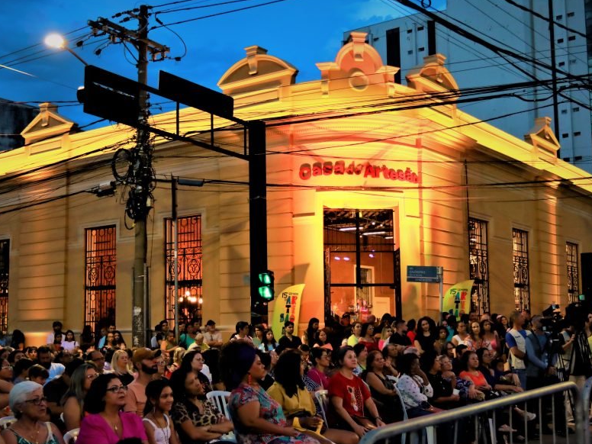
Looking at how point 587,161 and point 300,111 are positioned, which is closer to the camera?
point 300,111

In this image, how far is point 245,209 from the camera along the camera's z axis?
20.3m

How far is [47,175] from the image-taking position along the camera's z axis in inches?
985

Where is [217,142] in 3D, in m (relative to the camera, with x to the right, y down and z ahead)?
(-1.98, -2.02, 20.76)

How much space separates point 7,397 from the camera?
868cm

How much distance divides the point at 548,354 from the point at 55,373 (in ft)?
24.0

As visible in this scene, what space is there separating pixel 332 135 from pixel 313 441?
43.4ft

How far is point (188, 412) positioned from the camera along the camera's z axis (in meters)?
7.20

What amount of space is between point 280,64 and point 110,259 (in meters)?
7.73

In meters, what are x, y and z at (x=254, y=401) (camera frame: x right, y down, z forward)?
(-0.34, 1.46, 6.67)

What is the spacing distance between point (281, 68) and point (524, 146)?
10.7 m

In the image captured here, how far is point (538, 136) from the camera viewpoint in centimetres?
2865

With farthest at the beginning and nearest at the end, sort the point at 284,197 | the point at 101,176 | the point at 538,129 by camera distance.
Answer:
the point at 538,129, the point at 101,176, the point at 284,197

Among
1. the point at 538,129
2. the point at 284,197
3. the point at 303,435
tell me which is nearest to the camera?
the point at 303,435

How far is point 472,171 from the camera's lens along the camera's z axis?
23.1m

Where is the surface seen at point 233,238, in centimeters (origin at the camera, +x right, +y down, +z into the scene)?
(-154, 41, 2034)

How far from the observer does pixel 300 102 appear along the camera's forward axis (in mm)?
20049

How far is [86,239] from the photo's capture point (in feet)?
79.0

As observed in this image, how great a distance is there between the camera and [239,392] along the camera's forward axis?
6.74 meters

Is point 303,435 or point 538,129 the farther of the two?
point 538,129

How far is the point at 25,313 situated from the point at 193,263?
22.5 feet

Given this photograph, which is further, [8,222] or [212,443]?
[8,222]

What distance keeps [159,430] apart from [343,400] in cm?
233
